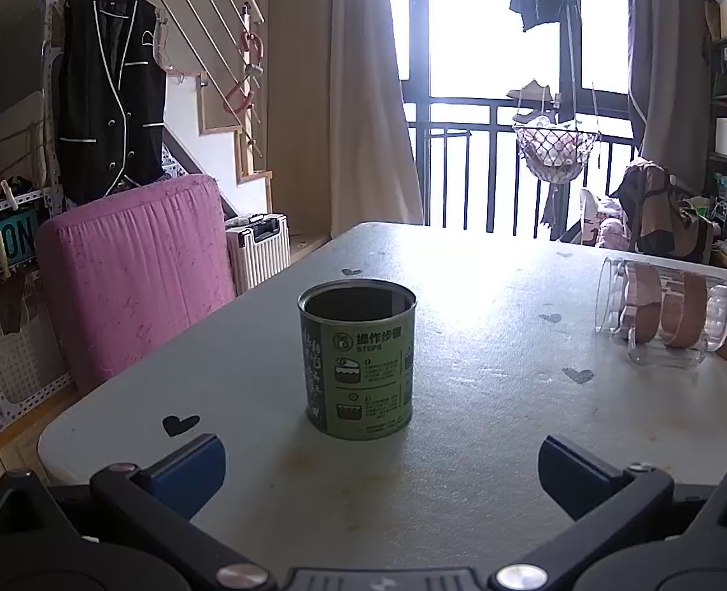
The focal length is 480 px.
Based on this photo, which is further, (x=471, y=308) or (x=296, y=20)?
(x=296, y=20)

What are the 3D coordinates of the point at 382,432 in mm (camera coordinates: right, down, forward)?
(11, 81, 275)

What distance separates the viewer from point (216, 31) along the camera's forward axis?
5.493 ft

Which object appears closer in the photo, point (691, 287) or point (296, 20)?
point (691, 287)

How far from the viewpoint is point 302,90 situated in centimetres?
259.4

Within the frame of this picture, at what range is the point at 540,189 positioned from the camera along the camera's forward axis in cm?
244.0

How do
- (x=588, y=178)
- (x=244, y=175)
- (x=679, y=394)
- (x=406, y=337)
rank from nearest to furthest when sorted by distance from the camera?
(x=406, y=337) → (x=679, y=394) → (x=244, y=175) → (x=588, y=178)

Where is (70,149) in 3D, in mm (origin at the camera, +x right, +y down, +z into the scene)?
(-803, -410, 1083)

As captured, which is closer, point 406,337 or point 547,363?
point 406,337

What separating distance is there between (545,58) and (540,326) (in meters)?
2.408

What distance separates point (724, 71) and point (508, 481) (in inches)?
92.73

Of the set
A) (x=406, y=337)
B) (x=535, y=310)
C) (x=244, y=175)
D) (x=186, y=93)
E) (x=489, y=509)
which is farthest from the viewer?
(x=244, y=175)

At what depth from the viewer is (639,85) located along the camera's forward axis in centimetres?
195.3

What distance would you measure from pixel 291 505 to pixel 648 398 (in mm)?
263

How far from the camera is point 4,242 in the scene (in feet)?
3.206

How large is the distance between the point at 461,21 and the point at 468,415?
266.5 cm

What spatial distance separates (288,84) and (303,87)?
0.103 m

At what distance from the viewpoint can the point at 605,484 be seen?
91mm

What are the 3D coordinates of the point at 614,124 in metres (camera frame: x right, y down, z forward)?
(1.335, -0.945, 2.194)

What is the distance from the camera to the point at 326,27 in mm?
2416

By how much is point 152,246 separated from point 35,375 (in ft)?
1.636

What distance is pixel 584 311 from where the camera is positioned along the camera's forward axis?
0.451m

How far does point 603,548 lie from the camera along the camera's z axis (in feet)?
0.205
